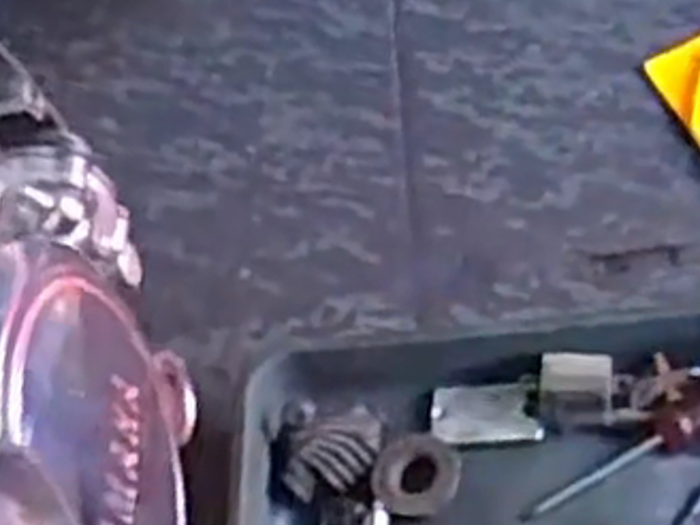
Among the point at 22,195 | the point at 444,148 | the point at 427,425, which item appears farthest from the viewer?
the point at 444,148

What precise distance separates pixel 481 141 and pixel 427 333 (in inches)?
6.63

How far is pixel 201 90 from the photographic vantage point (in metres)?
0.991

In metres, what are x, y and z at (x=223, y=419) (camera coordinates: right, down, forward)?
(-0.075, 0.096, 0.849)

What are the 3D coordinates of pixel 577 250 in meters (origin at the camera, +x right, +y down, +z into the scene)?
(0.143, -0.008, 0.854)

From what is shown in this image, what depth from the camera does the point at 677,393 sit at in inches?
30.09

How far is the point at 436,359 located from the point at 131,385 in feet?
1.356

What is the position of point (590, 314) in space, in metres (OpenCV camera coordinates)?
(0.141, 0.030, 0.793)

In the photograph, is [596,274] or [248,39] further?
[248,39]

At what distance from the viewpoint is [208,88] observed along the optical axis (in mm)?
993

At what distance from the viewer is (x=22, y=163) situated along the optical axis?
17.85 inches

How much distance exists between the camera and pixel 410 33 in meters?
0.980

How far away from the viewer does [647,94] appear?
89.3cm

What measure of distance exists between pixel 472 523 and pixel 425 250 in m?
0.200

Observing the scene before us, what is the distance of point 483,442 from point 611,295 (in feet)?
0.418

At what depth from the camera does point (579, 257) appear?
0.852m

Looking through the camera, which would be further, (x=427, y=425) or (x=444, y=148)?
(x=444, y=148)

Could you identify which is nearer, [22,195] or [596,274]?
[22,195]

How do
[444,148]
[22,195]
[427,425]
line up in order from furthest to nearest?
[444,148] → [427,425] → [22,195]

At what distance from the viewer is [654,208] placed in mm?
849

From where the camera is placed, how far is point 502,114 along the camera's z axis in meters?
0.926

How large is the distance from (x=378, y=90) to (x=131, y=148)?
6.64 inches

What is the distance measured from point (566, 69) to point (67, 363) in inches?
23.52
